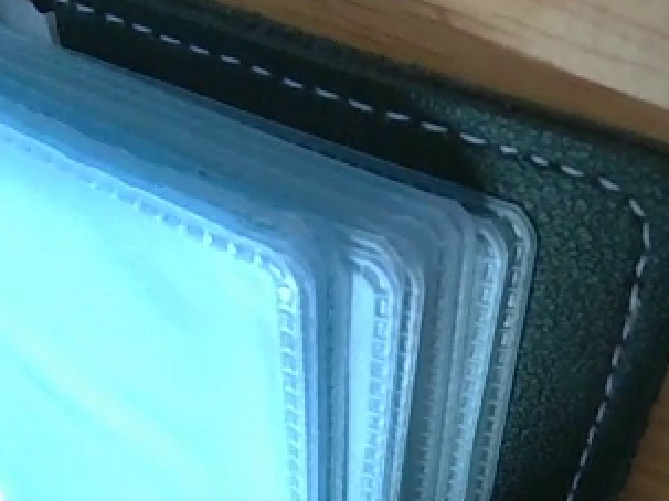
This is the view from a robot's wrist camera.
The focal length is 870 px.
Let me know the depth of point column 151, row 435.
Approximately 0.088 metres.
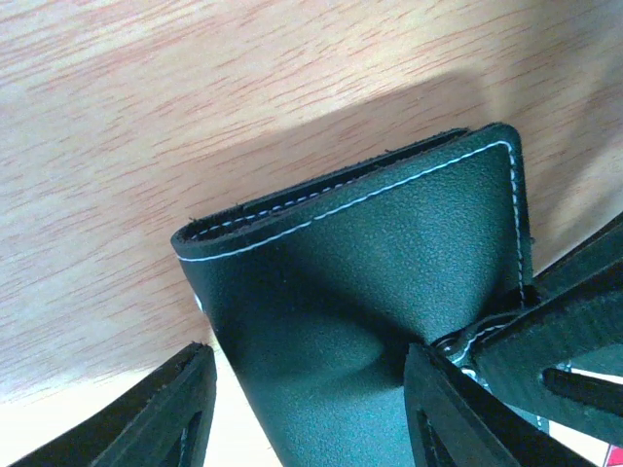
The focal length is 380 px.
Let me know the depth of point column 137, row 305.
Approximately 0.092 metres.
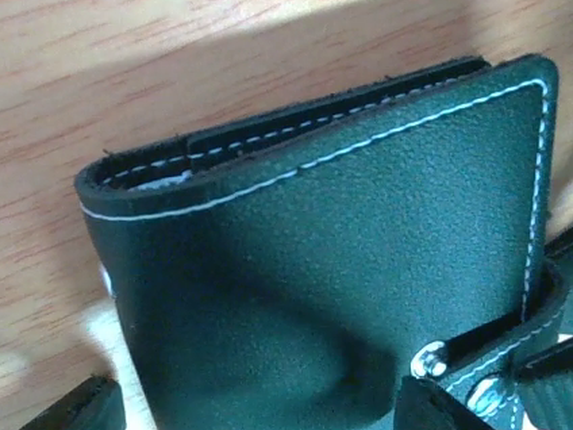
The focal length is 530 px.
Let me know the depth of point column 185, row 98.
Approximately 0.079 metres.
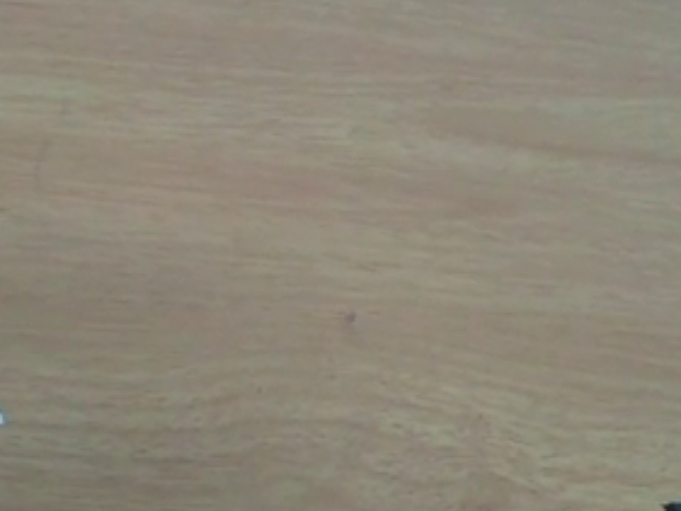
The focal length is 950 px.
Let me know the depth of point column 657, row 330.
Approximately 0.268 metres.
